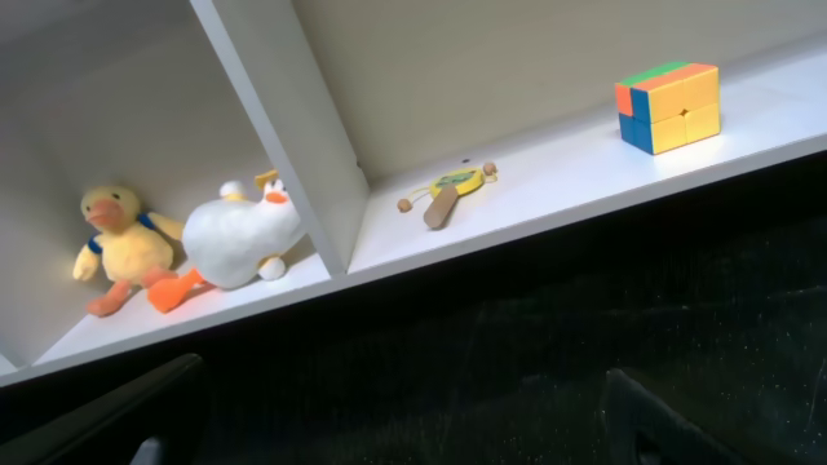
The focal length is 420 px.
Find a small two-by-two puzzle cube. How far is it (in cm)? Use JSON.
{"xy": [669, 96], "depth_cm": 30.1}
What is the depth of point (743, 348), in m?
0.262
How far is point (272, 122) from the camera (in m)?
0.277
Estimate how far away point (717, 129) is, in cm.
31.4
